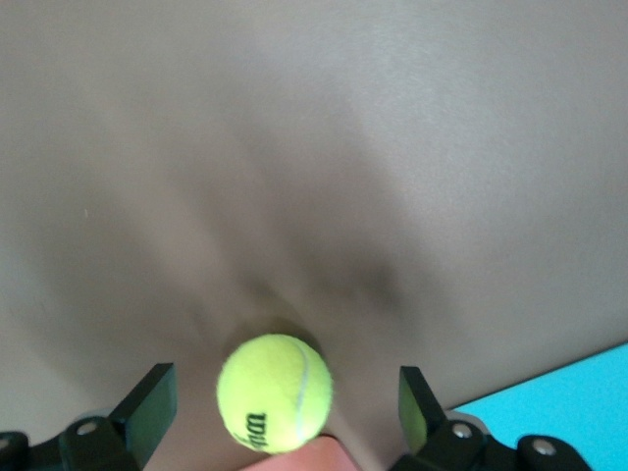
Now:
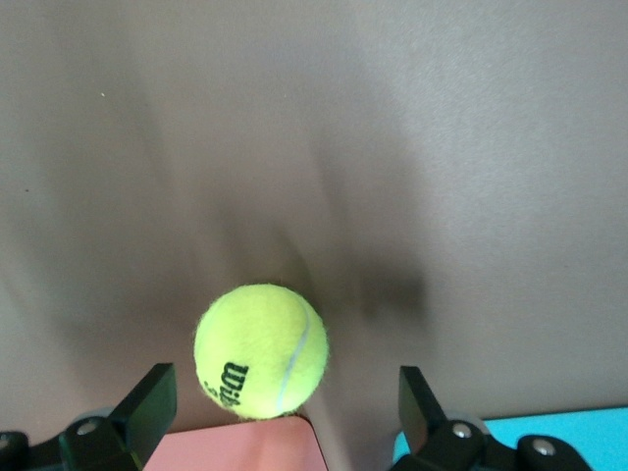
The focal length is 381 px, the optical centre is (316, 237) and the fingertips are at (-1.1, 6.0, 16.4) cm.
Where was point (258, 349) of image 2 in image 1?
[270, 397]
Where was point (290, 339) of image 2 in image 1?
[293, 381]
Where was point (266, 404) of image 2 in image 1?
[289, 440]
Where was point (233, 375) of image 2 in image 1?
[255, 423]
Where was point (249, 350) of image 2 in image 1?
[263, 400]
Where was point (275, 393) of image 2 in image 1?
[293, 429]
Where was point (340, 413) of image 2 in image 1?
[359, 422]
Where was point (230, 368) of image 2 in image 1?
[251, 418]
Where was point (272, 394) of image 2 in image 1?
[291, 431]
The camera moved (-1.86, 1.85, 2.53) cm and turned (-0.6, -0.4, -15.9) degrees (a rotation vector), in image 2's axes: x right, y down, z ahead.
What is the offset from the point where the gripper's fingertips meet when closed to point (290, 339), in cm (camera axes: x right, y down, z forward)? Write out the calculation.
Match in image 1: (293, 381)
Lens distortion: small
Corrected for the turn = (293, 381) rotated by (0.6, 0.4, 15.9) degrees = (258, 365)
Shift in x = 258 - 290 = -32 px
Pixels from centre = 258 - 316 = -58 px
Depth = (focal length × move right - pixels from centre × move ahead) / shift = (381 × (-1.86) - (-58) × 2.53) / (-32) = (-708.66 - (-146.74)) / (-32) = -561.92 / (-32) = 17.6 cm
Right of the camera = (x - centre x) × depth / focal length = (290 - 316) × 17.6 / 381 = -1.2 cm
Down from the camera = (y - centre y) × depth / focal length = (339 - 237) × 17.6 / 381 = 4.7 cm
From the fingertips = (right, down, depth) - fingertips = (-1.2, 4.7, 17.6) - (-1.1, 6.0, 16.4) = (-0.1, -1.3, 1.2) cm
Would closing now pinch that exact spot? maybe
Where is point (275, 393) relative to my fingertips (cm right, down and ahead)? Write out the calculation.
Match in image 1: (293, 429)
Lens distortion: small
Corrected for the turn = (293, 429) rotated by (0.6, 0.4, 15.9) degrees = (245, 411)
Shift in x = 245 - 275 = -30 px
Pixels from centre = 245 - 316 = -71 px
Depth = (focal length × move right - pixels from centre × move ahead) / shift = (381 × (-1.86) - (-71) × 2.53) / (-30) = (-708.66 - (-179.63)) / (-30) = -529.03 / (-30) = 17.6 cm
Right of the camera = (x - centre x) × depth / focal length = (275 - 316) × 17.6 / 381 = -1.9 cm
Down from the camera = (y - centre y) × depth / focal length = (393 - 237) × 17.6 / 381 = 7.2 cm
From the fingertips = (right, down, depth) - fingertips = (-1.9, 7.2, 17.6) - (-1.1, 6.0, 16.4) = (-0.8, 1.2, 1.2) cm
Would closing now pinch that exact spot? maybe
